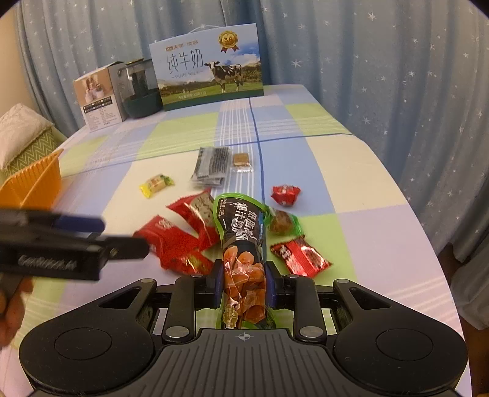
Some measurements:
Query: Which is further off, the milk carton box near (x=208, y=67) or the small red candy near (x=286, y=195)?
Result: The milk carton box is farther.
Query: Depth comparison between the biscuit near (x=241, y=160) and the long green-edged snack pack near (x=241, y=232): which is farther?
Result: The biscuit is further away.
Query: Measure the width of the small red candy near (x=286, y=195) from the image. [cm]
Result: Somewhere near 2.8 cm.
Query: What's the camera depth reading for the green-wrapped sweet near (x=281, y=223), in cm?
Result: Somewhere near 20.9 cm.
